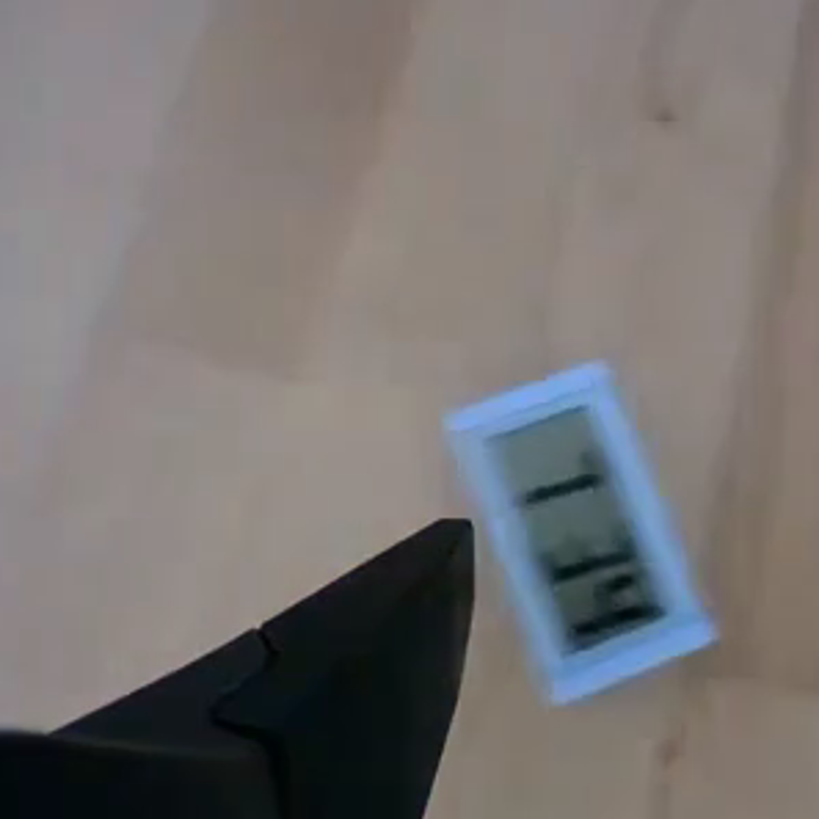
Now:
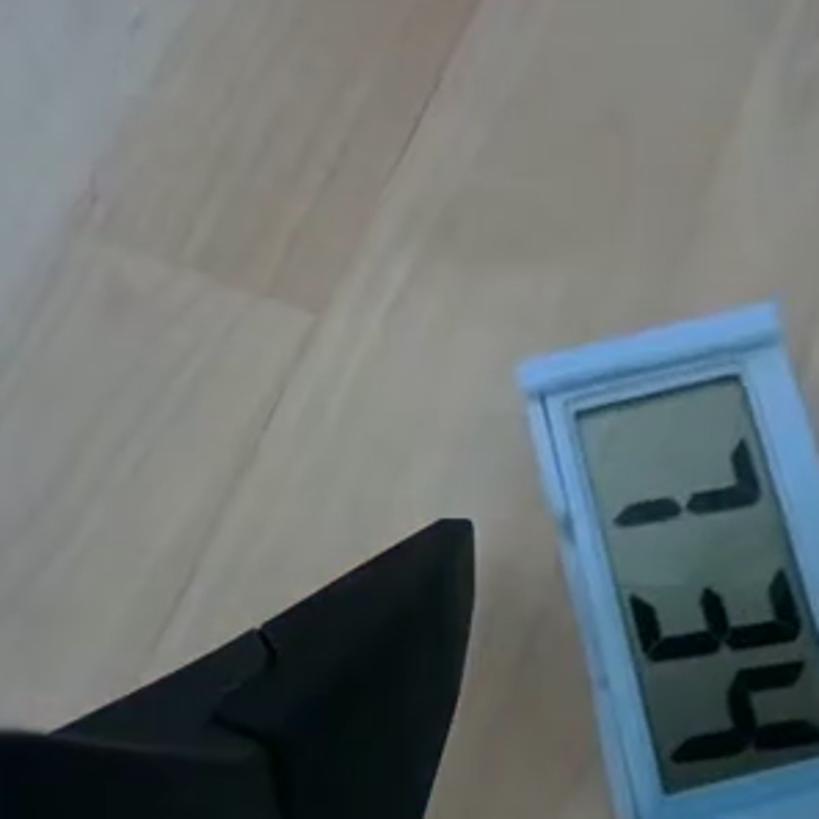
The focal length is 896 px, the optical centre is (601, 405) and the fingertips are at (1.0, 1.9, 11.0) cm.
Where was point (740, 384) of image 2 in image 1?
[586, 411]
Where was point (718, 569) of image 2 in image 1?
[584, 524]
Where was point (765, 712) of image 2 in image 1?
[620, 603]
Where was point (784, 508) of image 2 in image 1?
[618, 483]
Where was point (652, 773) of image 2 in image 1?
[559, 644]
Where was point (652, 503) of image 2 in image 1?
[542, 488]
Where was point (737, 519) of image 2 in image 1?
[592, 493]
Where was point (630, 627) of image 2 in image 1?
[540, 564]
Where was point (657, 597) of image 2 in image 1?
[553, 544]
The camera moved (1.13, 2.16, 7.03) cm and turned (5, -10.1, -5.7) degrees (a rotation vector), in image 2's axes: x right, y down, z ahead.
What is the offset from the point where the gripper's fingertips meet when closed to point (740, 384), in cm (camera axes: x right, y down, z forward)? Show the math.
In image 1: (586, 411)
Lens distortion: small
Corrected for the turn = (586, 411) rotated by (-5, 10.1, 5.7) degrees = (741, 497)
Disparity in y = 497 - 384 = 113 px
Pixels from centre = 497 - 405 = 92 px
Depth = (focal length * move down - pixels from centre * move ahead) / disparity = (896 * 2.16 - 92 * 7.03) / 113 = (1935.36 - 646.76) / 113 = 1288.6 / 113 = 11.4 cm
Right of the camera = (x - centre x) * depth / focal length = (740 - 601) * 11.4 / 896 = 1.8 cm
Down from the camera = (y - centre y) * depth / focal length = (384 - 405) * 11.4 / 896 = -0.3 cm
Offset = (right, down, depth) - fingertips = (1.8, -0.3, 11.4) - (1.0, 1.9, 11.0) = (0.8, -2.2, 0.4) cm
Is that point where the fingertips would close? no
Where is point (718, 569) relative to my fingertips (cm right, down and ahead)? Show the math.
In image 1: (584, 524)
Lens distortion: small
Corrected for the turn = (584, 524) rotated by (-5, 10.1, 5.7) degrees = (728, 612)
Disparity in y = 612 - 569 = 43 px
Pixels from centre = 612 - 405 = 207 px
Depth = (focal length * move down - pixels from centre * move ahead) / disparity = (896 * 2.16 - 207 * 7.03) / 43 = (1935.36 - 1455.21) / 43 = 480.15 / 43 = 11.2 cm
Right of the camera = (x - centre x) * depth / focal length = (718 - 601) * 11.2 / 896 = 1.5 cm
Down from the camera = (y - centre y) * depth / focal length = (569 - 405) * 11.2 / 896 = 2.0 cm
Offset = (right, down, depth) - fingertips = (1.5, 2.0, 11.2) - (1.0, 1.9, 11.0) = (0.5, 0.1, 0.2) cm
Is that point where the fingertips would close? yes
